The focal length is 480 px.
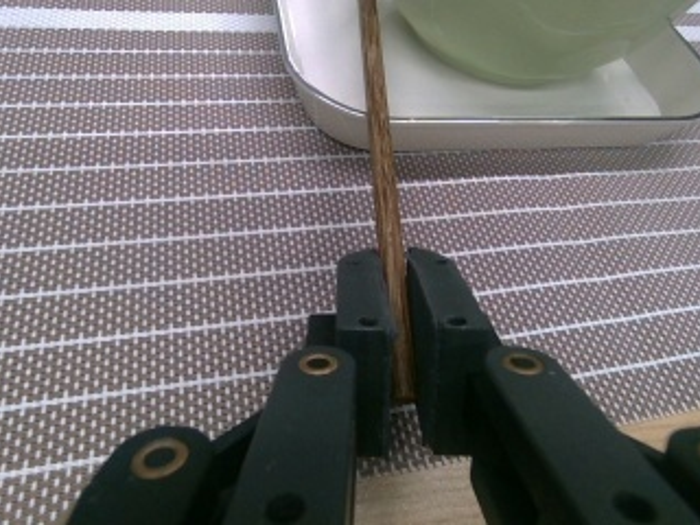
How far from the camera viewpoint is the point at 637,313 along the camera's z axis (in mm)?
132

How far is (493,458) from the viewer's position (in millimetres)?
69

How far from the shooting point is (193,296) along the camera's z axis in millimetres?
114

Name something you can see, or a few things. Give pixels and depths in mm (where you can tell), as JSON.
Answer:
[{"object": "striped mat", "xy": [101, 219], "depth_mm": 121}, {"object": "thin brown wooden stick", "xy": [377, 143]}, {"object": "white tray", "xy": [582, 114]}]

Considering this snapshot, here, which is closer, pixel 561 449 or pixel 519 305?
pixel 561 449

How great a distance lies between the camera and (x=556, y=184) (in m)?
0.154

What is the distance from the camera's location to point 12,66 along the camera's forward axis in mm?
144

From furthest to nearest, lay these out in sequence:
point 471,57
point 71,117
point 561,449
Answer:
point 471,57 → point 71,117 → point 561,449

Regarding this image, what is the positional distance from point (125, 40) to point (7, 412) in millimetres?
123

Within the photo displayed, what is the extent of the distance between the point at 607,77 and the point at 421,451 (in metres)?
0.165

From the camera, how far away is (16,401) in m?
0.096

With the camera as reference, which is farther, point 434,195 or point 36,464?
point 434,195

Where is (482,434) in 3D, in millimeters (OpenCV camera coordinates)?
(20, 26, 72)

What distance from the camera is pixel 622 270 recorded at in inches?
5.49

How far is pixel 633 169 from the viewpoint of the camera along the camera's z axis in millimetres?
164

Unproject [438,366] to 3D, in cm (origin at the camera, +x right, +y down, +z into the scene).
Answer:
(1.4, 1.7, 7.6)

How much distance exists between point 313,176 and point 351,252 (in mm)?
32

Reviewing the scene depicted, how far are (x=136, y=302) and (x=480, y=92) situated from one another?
13.1cm
